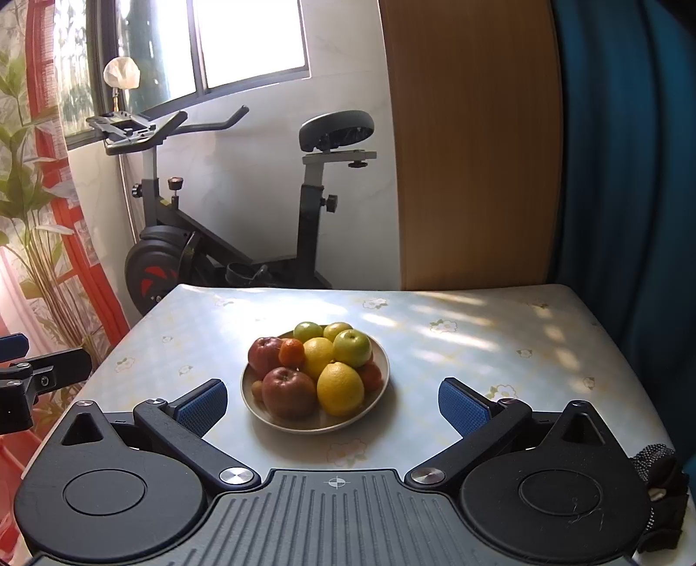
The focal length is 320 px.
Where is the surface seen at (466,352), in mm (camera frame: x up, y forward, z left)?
(-65, 459, -195)

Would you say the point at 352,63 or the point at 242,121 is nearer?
the point at 352,63

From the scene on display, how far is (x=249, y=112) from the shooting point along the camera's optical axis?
1057 mm

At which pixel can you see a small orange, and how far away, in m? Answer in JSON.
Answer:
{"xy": [290, 352], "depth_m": 0.404}

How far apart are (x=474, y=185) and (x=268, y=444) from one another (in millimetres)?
538

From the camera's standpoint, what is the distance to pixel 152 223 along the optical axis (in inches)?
41.57

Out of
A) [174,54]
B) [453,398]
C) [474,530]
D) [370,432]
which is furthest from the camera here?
[174,54]

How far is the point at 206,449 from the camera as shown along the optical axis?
6.6cm

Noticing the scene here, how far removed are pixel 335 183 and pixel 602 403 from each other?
1.107 meters

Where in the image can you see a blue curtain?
(627,152)

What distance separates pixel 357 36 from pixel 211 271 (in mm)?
1009

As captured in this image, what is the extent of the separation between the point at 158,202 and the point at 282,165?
49.1cm

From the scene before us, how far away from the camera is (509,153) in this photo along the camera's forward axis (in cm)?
48.8

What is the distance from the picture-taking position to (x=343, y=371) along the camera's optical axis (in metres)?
0.376

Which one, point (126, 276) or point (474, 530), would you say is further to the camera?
point (126, 276)

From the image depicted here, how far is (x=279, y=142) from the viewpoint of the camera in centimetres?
111.5

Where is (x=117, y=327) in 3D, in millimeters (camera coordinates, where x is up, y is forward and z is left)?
(-63, 905, 726)

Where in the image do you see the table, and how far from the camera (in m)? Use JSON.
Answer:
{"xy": [479, 335], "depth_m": 0.482}

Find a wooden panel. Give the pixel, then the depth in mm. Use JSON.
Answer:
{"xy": [470, 143], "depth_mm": 483}

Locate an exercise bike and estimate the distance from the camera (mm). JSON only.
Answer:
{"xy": [224, 247], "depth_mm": 1065}

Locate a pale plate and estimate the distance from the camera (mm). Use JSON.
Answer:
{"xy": [383, 362], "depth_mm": 440}

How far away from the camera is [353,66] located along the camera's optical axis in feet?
2.993

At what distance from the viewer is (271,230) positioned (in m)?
1.318
